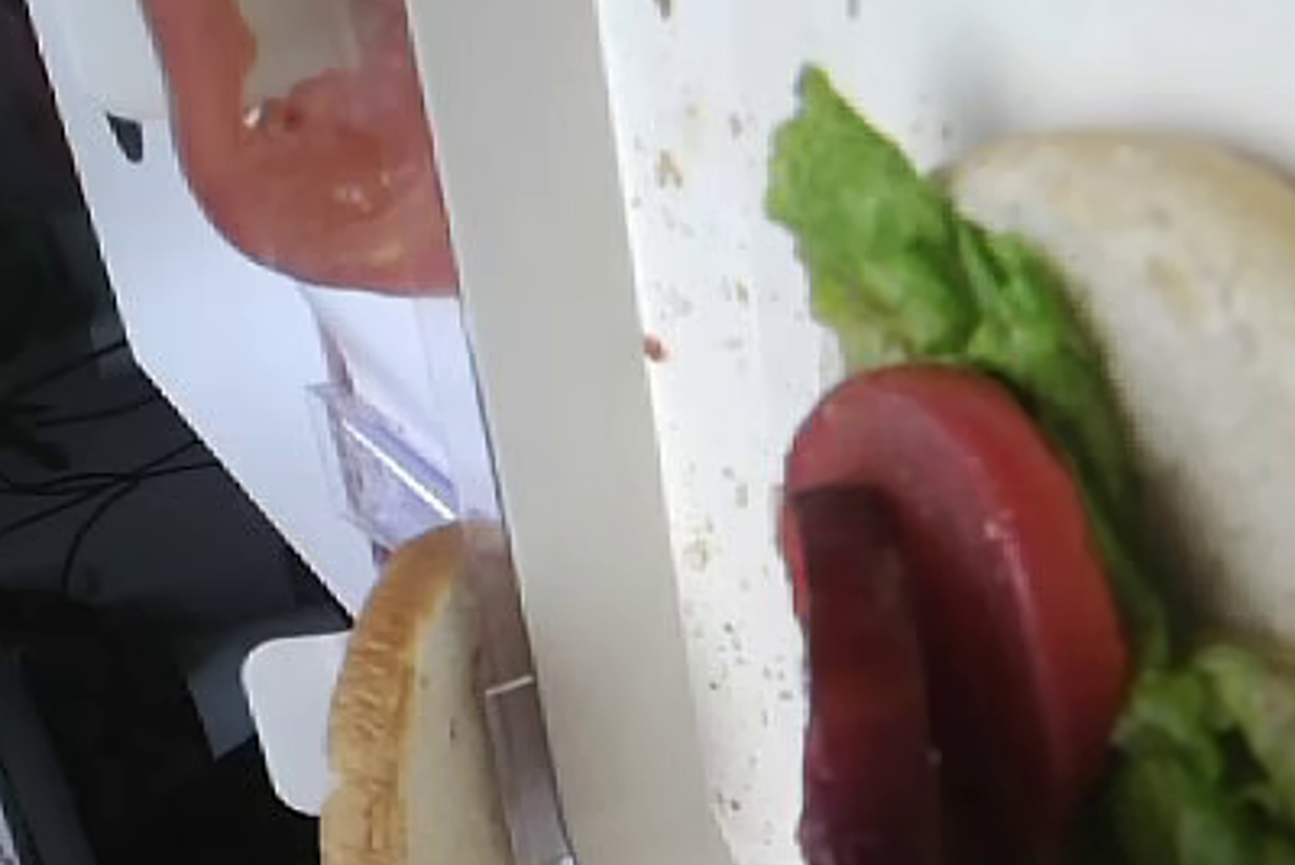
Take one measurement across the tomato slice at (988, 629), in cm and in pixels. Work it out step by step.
Actual size ≈ 4.1 cm
Edge pixels: (848, 380), (1082, 795)
Size in pixels = √((1082 − 848)² + (795 − 380)²) = 476 px
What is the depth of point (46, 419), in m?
2.14
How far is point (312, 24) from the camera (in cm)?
23.4
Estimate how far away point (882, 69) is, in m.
0.17
